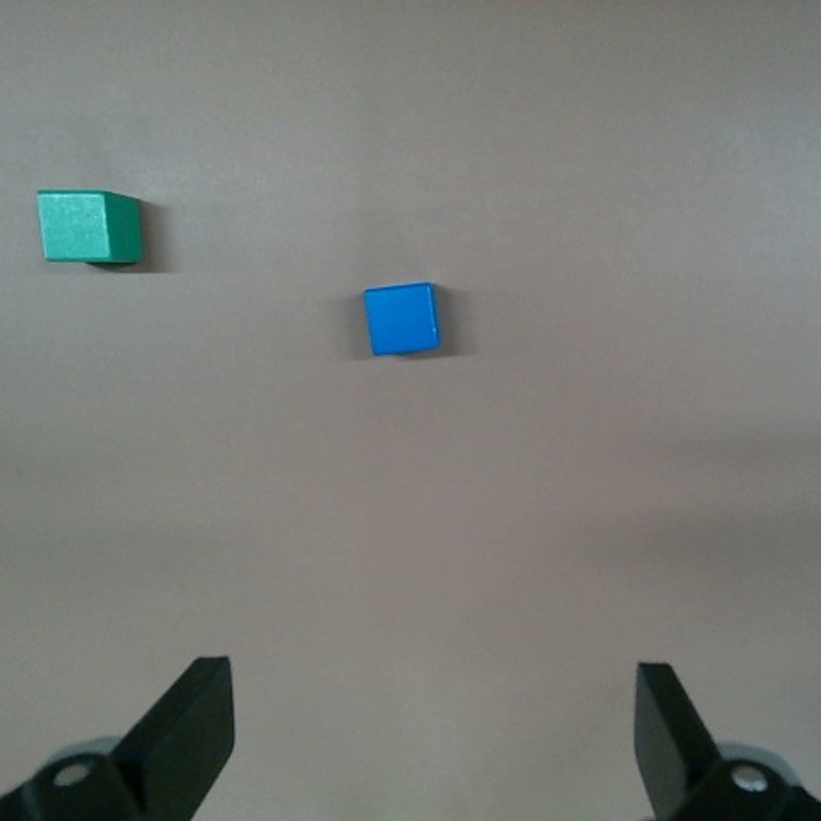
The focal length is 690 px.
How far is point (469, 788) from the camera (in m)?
0.645
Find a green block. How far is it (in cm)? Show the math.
Position in the image: (89, 226)
Edge pixels: (90, 190), (90, 261)
Span in pixels = 261 - 190 = 71 px
Actual span ~ 5.0 cm
Distance from the camera = focal length * actual span / span in pixels = 690 * 5.0 / 71 = 48.6 cm
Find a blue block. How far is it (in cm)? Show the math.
Position in the image: (401, 311)
Edge pixels: (369, 323), (437, 315)
Span in pixels = sqrt((437 - 369)**2 + (323 - 315)**2) = 68 px
Actual span ~ 5.2 cm
Distance from the camera = focal length * actual span / span in pixels = 690 * 5.2 / 68 = 52.8 cm
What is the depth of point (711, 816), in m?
0.097
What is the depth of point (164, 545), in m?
0.591
